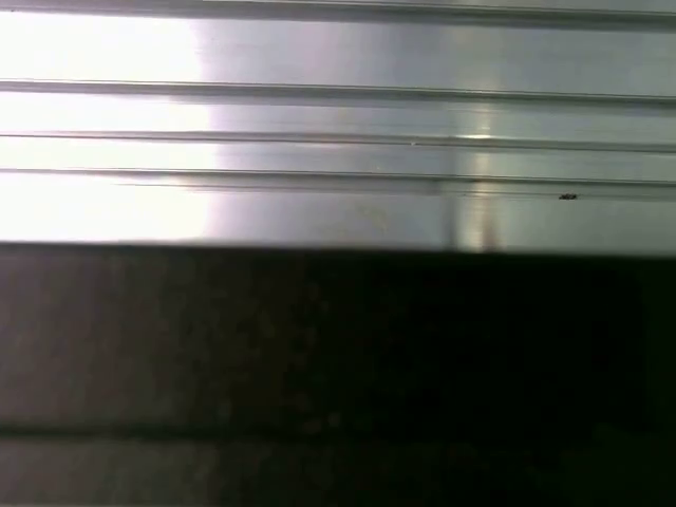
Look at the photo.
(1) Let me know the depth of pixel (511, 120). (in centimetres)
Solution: around 19.6 centimetres
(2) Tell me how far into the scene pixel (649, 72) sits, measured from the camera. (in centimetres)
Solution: around 19.6 centimetres
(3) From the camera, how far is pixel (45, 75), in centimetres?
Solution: around 19.0 centimetres
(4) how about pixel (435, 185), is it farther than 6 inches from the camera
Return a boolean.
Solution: true
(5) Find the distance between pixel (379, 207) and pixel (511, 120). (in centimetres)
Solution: around 7.4 centimetres
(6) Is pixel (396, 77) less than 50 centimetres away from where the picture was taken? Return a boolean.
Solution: true
